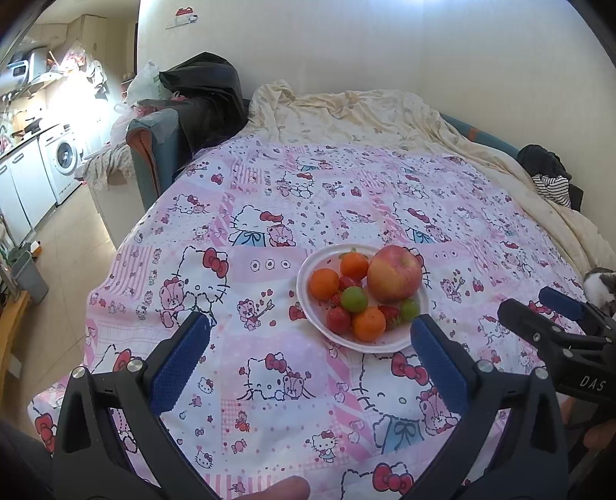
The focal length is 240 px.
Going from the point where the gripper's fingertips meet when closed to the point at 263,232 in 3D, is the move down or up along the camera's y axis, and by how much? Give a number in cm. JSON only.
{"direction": "up", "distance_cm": 5.9}

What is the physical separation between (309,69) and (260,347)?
1641 millimetres

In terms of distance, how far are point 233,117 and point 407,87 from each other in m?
1.263

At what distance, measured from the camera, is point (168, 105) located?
1.738ft

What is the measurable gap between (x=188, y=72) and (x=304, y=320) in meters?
1.250

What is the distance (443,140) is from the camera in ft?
3.529

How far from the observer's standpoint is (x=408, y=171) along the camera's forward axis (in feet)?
2.253

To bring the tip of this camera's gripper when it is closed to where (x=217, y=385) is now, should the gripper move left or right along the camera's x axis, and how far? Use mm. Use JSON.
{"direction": "left", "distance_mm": 95}

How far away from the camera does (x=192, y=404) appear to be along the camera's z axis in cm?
17.5

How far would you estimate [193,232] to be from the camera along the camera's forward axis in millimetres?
351

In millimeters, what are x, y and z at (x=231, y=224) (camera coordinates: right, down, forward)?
(-136, -40, 401)

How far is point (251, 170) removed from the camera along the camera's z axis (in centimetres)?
56.3

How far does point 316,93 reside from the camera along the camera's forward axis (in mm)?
1365

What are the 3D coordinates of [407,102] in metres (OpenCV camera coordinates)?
(0.649, -0.962, 1.267)

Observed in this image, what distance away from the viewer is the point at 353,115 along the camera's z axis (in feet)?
4.086

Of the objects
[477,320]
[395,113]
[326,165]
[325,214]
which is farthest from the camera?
[395,113]

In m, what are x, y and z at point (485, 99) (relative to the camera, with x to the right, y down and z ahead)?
(1.029, -0.867, 0.890)

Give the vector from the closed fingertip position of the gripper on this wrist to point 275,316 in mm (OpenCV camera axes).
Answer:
(-44, 55, 166)

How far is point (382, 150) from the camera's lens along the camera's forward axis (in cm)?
88.1

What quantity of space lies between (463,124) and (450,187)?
838mm

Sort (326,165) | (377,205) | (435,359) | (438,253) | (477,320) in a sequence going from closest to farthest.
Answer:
(435,359)
(477,320)
(438,253)
(377,205)
(326,165)

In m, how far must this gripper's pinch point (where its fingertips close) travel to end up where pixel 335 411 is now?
0.157

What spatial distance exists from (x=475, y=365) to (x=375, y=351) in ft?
0.656

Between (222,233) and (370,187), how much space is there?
1.261 feet

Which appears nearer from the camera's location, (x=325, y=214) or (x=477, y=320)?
(x=477, y=320)

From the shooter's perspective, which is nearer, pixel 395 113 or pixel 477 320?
pixel 477 320

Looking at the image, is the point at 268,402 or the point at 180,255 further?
the point at 180,255
